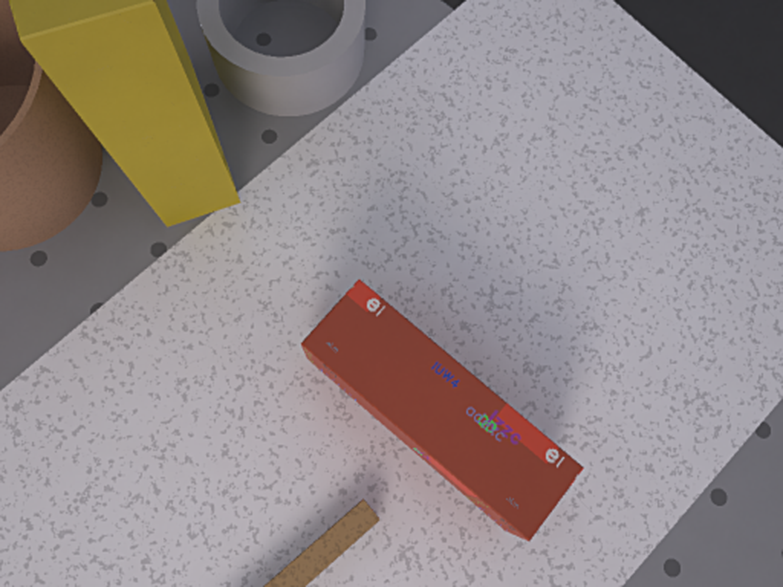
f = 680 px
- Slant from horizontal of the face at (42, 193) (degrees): 85°
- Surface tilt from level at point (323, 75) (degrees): 89°
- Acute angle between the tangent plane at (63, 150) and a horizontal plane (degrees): 86°
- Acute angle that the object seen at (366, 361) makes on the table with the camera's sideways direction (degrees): 40°
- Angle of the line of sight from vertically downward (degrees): 14°
